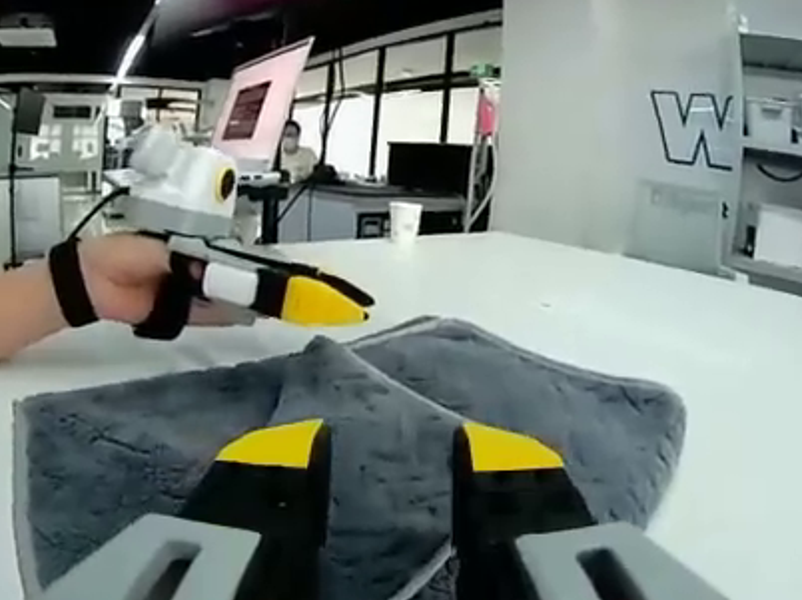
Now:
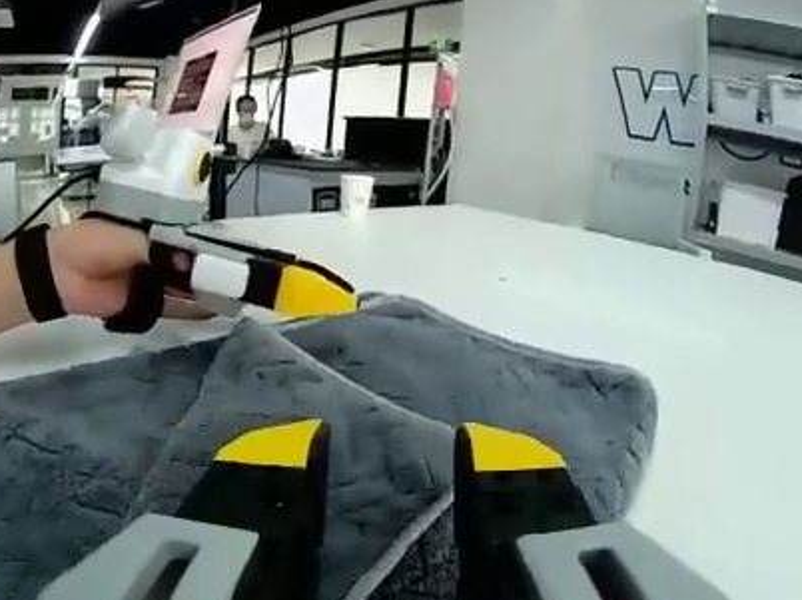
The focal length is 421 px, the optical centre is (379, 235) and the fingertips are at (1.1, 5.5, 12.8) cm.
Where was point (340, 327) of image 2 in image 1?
[401, 347]
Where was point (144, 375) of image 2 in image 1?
[221, 384]
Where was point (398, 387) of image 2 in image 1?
[455, 400]
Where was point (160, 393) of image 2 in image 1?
[240, 401]
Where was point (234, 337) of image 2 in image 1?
[309, 353]
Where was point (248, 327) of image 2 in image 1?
[323, 345]
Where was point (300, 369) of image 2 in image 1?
[371, 383]
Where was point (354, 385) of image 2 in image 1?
[421, 398]
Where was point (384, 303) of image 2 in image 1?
[439, 326]
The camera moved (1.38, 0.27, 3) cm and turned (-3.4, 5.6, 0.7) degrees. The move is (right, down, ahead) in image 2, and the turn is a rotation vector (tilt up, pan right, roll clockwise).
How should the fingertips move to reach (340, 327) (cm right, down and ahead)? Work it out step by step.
In image 1: (401, 347)
Lens distortion: too large to triangulate
Depth ~ 29.4 cm
Right of the camera ~ -2.8 cm
Down from the camera ~ 6.6 cm
Offset = (right, down, depth) - fingertips = (-2.8, 6.6, 29.4) - (1.1, 5.5, 12.8) = (-3.9, 1.1, 16.6) cm
Between the fingers? no
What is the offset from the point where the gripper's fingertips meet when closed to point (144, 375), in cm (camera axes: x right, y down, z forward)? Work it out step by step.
In image 1: (221, 384)
Lens distortion: too large to triangulate
Depth ~ 20.5 cm
Right of the camera ~ -13.5 cm
Down from the camera ~ 8.1 cm
Offset = (right, down, depth) - fingertips = (-13.5, 8.1, 20.5) - (1.1, 5.5, 12.8) = (-14.6, 2.6, 7.7) cm
Between the fingers? no
